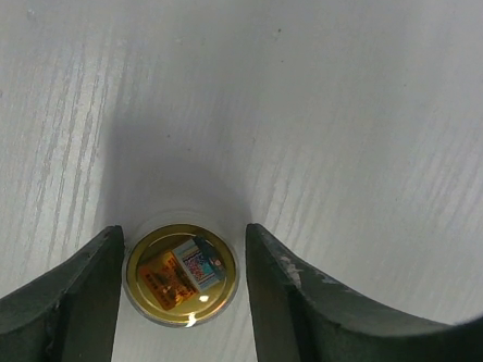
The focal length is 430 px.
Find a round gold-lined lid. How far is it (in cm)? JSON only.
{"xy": [181, 269], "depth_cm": 14.4}
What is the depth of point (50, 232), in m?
0.152
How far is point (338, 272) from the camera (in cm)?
15.9
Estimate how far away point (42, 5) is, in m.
0.135
